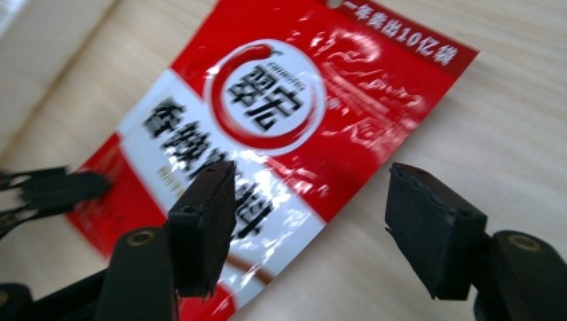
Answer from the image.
the point at (241, 48) distance from lens - 7.2 inches.
greater camera distance (the point at (94, 66), the point at (518, 104)) - The point at (94, 66).
sensor-to-point at (429, 203) distance - 3.0 inches.
range to the point at (396, 74) - 5.9 inches.
range to the point at (15, 181) - 6.1 inches.
the point at (236, 16) depth (from camera) - 7.6 inches.
